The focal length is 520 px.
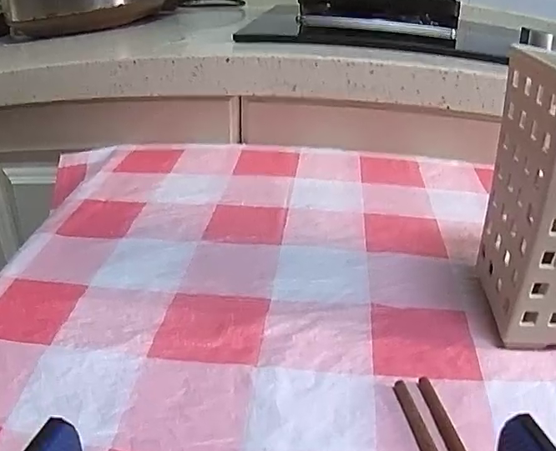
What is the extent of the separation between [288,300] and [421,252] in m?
0.11

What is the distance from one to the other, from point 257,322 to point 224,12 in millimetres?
685

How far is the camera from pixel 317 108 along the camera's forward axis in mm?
485

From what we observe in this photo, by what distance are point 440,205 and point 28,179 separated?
457 millimetres

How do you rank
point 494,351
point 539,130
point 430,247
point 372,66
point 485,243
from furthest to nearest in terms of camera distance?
point 372,66 > point 430,247 > point 485,243 > point 494,351 > point 539,130

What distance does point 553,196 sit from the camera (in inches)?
8.14

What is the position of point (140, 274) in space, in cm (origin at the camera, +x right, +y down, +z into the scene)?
(-8.6, 3.0, 31.4)

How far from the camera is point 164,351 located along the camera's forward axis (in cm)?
25.2

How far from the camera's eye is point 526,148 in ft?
0.76

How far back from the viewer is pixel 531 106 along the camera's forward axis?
225 millimetres

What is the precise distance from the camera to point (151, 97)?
492 mm

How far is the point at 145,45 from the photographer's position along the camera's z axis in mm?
529

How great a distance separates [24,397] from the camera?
0.22 m

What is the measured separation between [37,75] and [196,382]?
395mm

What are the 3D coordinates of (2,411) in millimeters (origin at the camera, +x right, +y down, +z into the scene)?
(-134, 86, 210)

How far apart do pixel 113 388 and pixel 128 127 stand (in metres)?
0.35

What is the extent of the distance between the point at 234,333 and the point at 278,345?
0.082 feet

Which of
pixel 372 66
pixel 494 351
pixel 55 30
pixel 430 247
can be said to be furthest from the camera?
pixel 55 30

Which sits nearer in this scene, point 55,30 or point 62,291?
point 62,291

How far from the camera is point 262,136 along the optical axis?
0.51 meters

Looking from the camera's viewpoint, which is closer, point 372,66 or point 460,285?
point 460,285

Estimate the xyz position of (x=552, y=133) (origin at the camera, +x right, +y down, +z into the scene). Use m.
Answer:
(0.119, -0.043, 0.201)
